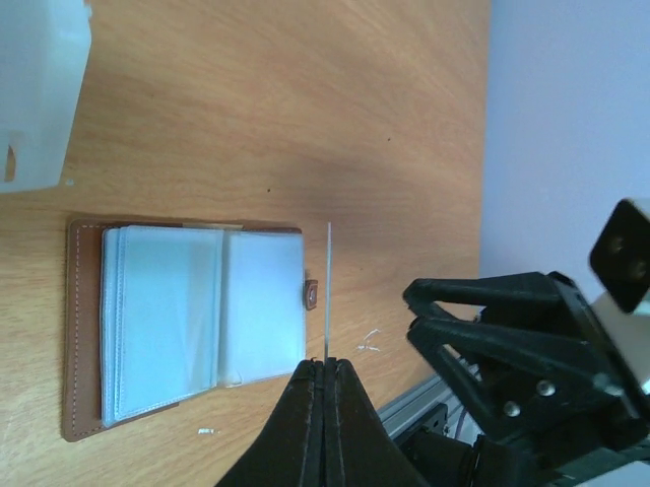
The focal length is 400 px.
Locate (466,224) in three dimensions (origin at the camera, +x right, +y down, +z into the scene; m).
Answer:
(0.229, -0.025, 0.627)

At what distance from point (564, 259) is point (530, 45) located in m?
0.373

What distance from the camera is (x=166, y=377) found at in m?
0.210

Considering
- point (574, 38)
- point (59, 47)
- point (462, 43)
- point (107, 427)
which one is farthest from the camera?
point (574, 38)

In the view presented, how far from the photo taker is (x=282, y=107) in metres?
0.287

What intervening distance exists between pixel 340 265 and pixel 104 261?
8.15 inches

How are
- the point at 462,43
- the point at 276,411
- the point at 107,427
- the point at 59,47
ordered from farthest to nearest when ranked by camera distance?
1. the point at 462,43
2. the point at 107,427
3. the point at 59,47
4. the point at 276,411

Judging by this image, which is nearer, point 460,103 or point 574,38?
point 460,103

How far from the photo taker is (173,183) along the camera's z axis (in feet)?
0.721

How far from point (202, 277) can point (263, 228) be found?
0.063 m

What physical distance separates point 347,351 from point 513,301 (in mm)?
195

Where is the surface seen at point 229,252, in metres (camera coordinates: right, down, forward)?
(-0.057, 0.007, 0.243)

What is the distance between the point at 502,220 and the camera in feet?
2.295

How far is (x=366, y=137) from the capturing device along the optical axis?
14.89 inches

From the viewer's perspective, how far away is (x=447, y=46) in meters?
0.537

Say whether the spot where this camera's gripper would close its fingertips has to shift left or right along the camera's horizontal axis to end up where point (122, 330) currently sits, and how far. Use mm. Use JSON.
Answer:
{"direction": "left", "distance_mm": 97}

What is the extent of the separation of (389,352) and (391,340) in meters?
0.013

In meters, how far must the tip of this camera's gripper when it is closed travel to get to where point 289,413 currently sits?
0.029

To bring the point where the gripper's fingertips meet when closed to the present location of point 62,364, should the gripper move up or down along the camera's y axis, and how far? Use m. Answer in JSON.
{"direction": "down", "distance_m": 0.023}

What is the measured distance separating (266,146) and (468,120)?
0.449 meters

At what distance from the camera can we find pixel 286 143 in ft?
0.956

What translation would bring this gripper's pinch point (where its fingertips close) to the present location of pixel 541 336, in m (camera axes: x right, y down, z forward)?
(0.099, 0.010, 0.083)

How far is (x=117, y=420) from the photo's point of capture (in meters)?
0.191

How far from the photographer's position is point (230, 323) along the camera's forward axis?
24.3 cm

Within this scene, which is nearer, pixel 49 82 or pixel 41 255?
pixel 49 82

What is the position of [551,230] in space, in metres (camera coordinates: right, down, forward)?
(0.382, -0.016, 0.655)

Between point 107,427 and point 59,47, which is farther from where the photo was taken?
point 107,427
